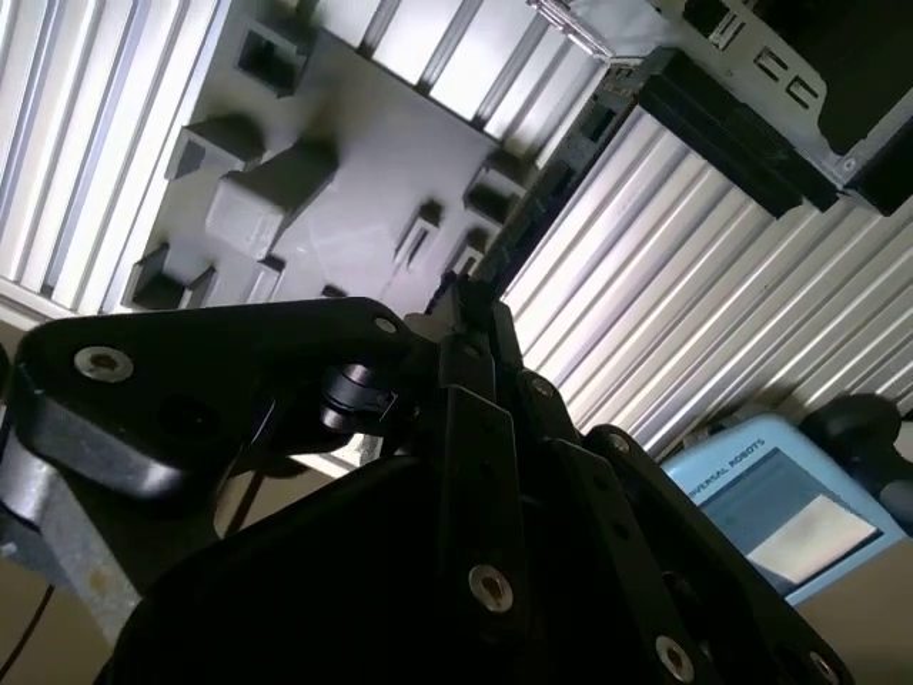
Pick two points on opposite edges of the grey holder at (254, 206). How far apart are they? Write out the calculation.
Actual size ≈ 2.8 cm
Edges: (246, 171), (297, 215)
Apparent size = √((297 − 246)² + (215 − 171)²) = 67 px
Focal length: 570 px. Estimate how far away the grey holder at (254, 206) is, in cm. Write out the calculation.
Depth = focal length × actual size / apparent size = 570 × 2.8 / 67 = 23.8 cm
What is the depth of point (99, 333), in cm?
7.5
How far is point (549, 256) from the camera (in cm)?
39.0
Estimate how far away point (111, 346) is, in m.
0.07
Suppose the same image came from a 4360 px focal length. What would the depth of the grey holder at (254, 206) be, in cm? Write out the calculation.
Depth = focal length × actual size / apparent size = 4360 × 2.8 / 67 = 182.2 cm
